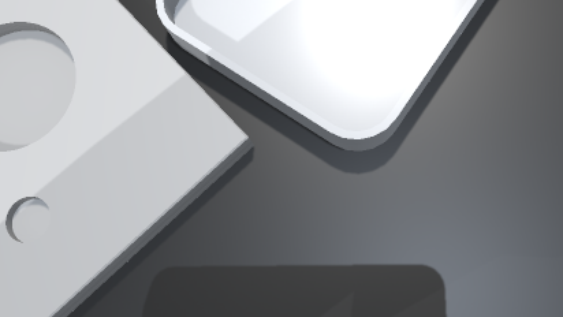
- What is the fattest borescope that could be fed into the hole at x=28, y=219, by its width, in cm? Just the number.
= 1.3
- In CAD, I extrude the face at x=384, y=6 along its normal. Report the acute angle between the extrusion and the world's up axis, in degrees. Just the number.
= 0
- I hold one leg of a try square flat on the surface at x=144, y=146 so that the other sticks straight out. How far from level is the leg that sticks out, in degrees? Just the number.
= 90
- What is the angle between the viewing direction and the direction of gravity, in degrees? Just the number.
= 17
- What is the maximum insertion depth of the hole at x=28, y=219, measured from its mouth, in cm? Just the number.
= 0.3
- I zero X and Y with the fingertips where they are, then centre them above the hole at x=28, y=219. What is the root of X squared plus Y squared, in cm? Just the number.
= 8.7
